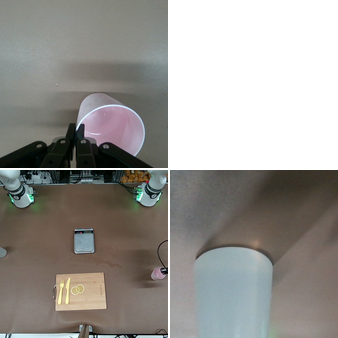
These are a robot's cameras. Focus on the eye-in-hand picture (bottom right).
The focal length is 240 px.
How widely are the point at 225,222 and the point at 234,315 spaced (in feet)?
0.237

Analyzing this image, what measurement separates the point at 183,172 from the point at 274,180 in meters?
0.049

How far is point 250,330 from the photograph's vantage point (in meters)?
0.186

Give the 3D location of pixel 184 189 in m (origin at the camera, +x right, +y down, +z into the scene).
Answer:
(-0.039, -0.037, 0.145)

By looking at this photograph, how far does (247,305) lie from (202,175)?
104mm

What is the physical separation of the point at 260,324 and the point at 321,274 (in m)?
0.097

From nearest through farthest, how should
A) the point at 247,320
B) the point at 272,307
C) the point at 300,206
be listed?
the point at 300,206 < the point at 247,320 < the point at 272,307

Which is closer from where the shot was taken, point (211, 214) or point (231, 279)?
point (211, 214)

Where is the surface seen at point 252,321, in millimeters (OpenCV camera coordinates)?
(-1, 53, 189)

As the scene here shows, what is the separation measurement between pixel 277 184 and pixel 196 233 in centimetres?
7.4

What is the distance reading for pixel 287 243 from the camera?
197 mm

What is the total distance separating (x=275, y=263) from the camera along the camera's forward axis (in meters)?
0.228

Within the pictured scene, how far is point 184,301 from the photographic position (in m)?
0.310

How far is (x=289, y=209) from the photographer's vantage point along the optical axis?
16.1cm

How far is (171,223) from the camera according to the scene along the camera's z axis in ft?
0.565

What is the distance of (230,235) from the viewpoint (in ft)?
0.613

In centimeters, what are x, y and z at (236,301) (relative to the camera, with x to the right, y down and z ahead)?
(-1.3, 3.7, 19.3)

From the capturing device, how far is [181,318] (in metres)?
0.380

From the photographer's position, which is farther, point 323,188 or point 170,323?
point 170,323

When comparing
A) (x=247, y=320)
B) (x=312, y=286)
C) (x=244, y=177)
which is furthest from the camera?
(x=312, y=286)

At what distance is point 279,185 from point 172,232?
0.087 metres

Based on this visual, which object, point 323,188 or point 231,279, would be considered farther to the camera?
point 231,279

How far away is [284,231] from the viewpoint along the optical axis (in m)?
0.183
